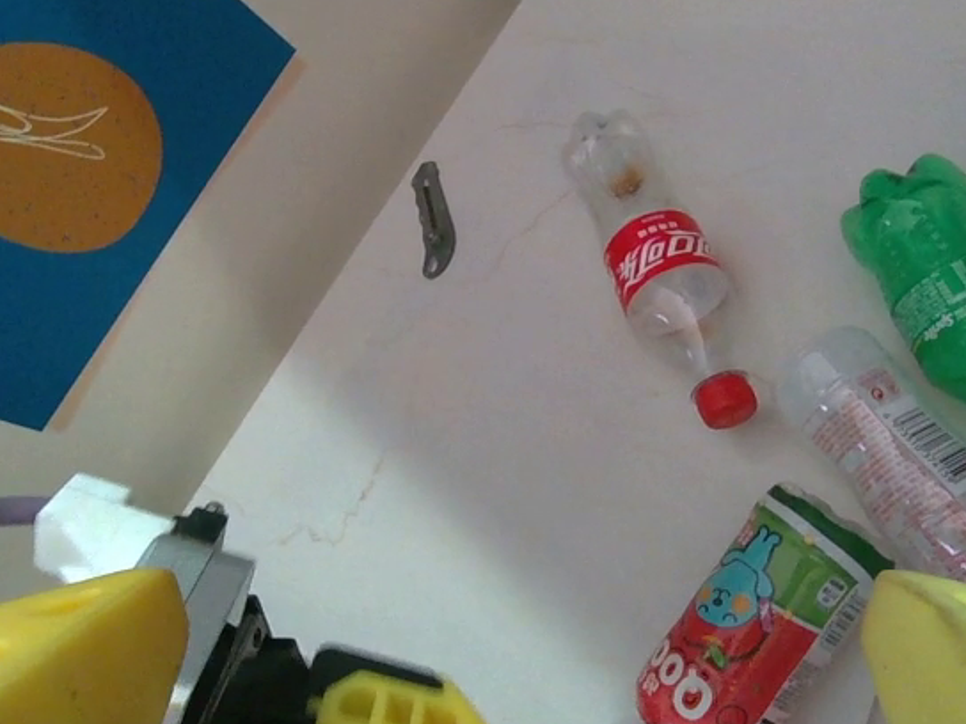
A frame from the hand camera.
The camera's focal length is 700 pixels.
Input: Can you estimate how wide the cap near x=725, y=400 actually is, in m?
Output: 0.030
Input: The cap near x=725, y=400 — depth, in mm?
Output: 360
